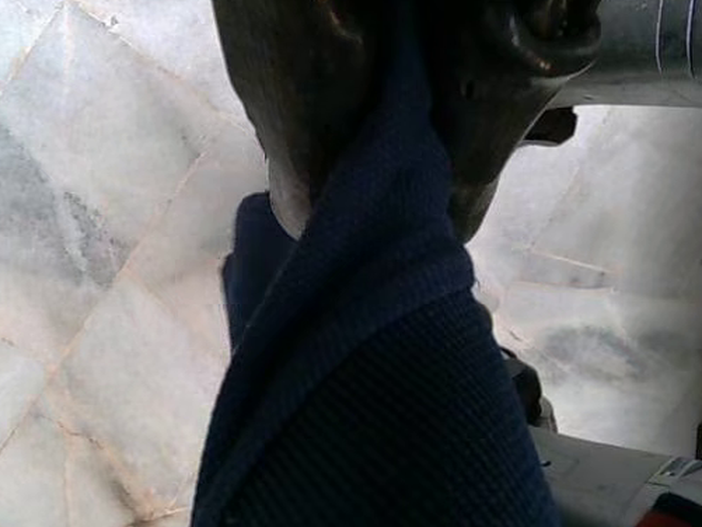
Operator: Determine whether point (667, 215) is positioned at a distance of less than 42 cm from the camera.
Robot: No
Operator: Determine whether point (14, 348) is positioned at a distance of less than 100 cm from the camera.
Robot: Yes
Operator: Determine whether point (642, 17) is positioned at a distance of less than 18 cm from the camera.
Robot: No
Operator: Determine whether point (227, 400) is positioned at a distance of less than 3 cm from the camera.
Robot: No
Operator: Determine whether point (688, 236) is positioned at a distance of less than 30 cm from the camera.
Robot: No
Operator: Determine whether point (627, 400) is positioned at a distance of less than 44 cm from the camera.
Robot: No
